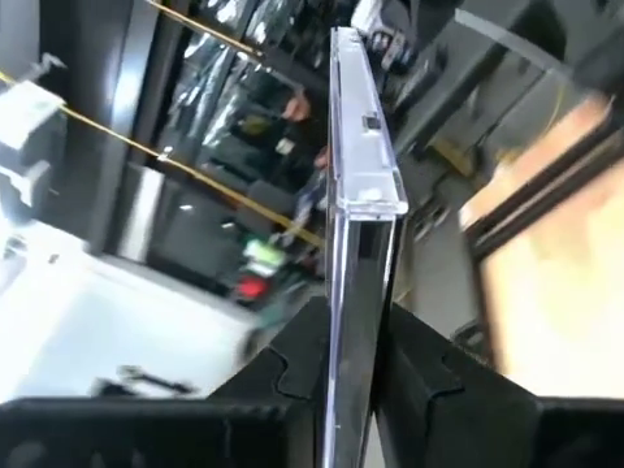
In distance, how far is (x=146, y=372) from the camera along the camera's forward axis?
4.051m

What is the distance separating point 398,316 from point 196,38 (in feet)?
12.320

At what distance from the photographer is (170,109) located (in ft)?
12.119

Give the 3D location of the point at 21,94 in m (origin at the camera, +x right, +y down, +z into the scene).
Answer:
(-2.217, -1.065, 3.138)

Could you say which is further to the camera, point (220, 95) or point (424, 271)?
point (220, 95)

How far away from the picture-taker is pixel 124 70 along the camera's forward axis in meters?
3.488

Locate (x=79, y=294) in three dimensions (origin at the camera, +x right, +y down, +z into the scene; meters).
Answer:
(-2.257, 0.589, 4.012)

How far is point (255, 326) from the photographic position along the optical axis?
4709mm

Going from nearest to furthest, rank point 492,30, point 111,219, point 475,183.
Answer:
point 492,30 → point 475,183 → point 111,219

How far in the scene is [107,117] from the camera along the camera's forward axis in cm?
375.5

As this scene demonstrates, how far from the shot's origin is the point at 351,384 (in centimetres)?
8.1

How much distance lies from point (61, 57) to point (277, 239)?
246.0 centimetres

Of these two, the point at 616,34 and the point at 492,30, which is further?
the point at 492,30

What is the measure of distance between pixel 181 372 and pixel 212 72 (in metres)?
2.888

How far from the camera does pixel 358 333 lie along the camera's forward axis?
7.7cm

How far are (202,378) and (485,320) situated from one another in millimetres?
4082

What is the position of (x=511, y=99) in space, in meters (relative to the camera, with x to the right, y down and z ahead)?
(1.248, -0.841, 2.652)

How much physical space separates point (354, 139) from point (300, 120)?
289.2 centimetres

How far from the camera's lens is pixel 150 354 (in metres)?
4.126

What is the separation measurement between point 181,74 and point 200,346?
266.9 cm

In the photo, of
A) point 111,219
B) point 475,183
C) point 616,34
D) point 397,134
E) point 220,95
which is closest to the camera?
point 616,34

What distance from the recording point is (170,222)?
13.744ft

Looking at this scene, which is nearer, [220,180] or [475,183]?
[475,183]
